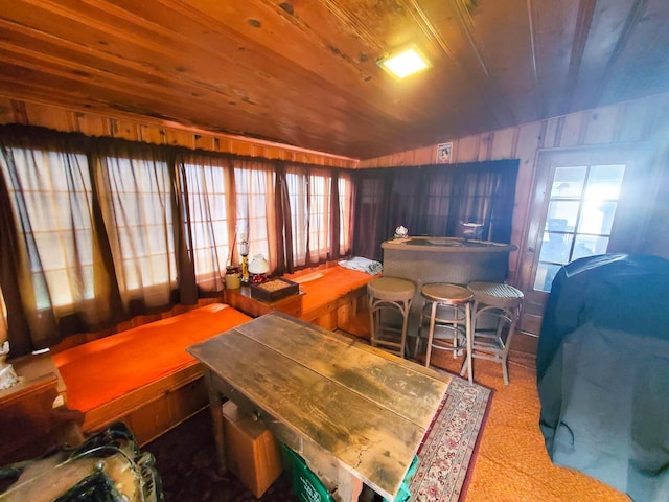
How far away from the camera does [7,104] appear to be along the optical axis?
146cm

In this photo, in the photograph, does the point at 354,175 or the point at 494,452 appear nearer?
the point at 494,452

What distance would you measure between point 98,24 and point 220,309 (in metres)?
2.04

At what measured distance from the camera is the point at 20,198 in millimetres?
1522

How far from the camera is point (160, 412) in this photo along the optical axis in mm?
1622

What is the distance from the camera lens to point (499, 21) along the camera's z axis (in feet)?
3.51

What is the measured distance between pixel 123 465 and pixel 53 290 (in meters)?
1.47

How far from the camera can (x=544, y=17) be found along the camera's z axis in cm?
106

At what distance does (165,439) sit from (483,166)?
12.4 feet

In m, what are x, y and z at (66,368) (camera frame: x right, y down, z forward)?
(-1.69, 0.74, 1.58)

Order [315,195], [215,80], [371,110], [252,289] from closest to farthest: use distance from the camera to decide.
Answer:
1. [215,80]
2. [371,110]
3. [252,289]
4. [315,195]

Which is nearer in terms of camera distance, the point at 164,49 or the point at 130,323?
the point at 164,49

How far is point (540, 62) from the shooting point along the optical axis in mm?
1429

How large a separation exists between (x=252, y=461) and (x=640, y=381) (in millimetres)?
2040

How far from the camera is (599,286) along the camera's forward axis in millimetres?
1489

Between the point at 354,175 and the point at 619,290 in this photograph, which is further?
the point at 354,175

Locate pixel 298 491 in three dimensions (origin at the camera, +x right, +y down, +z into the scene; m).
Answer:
(-0.18, 1.21, 1.26)

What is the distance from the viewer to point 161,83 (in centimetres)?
137

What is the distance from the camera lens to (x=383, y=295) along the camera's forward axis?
2133 mm

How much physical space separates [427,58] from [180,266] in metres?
2.34

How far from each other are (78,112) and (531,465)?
11.8 feet

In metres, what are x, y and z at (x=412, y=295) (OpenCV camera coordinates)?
(0.67, 0.38, 2.15)

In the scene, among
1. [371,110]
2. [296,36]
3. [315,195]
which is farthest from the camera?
[315,195]
